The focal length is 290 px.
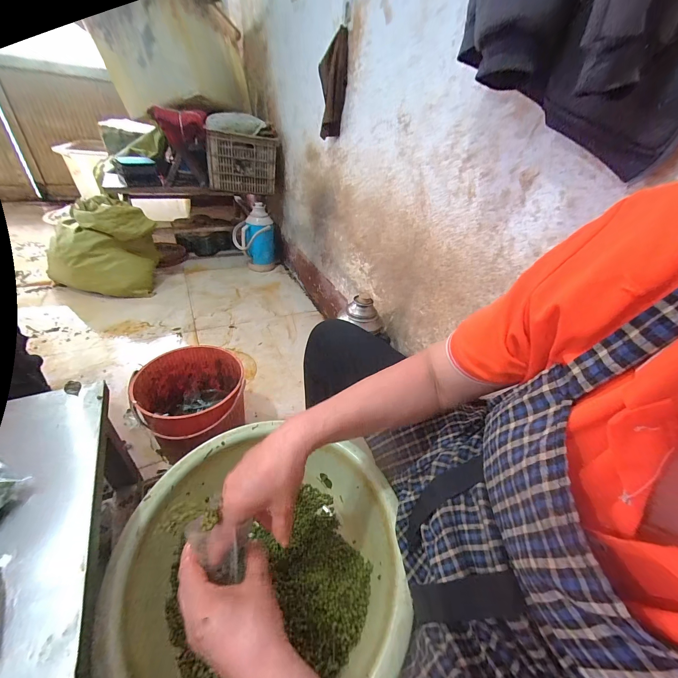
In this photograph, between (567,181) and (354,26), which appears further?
(354,26)

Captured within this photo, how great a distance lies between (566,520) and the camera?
0.17 meters

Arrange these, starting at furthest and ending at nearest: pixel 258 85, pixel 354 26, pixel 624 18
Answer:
pixel 258 85 > pixel 354 26 > pixel 624 18

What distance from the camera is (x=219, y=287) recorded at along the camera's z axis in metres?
1.75

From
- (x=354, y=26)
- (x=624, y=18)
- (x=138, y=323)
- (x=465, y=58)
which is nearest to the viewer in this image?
(x=624, y=18)

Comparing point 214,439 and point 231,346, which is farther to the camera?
point 231,346

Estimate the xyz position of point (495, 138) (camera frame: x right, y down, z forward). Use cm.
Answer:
(31.0, -39.7, 57.6)

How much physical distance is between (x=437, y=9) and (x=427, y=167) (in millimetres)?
287

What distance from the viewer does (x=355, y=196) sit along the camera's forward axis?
108.1 cm

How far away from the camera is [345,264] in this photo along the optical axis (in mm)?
1248

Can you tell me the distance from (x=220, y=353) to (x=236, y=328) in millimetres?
546

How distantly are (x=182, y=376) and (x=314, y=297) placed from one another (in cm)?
93.5

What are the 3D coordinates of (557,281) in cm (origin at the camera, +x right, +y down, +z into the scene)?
(16.0, -4.2, 21.3)

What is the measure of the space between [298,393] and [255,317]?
0.60 meters

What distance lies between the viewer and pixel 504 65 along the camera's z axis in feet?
1.38

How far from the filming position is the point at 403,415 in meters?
0.35

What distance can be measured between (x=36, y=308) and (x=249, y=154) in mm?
1284

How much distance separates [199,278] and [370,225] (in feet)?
3.90

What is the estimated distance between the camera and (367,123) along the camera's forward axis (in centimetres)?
96.3

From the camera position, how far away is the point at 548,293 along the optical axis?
0.22 metres

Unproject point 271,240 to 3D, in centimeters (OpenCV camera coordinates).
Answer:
(-43.6, -63.0, 186.6)

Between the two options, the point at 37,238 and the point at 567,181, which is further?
the point at 37,238

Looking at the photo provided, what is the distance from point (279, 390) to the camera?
3.706 ft
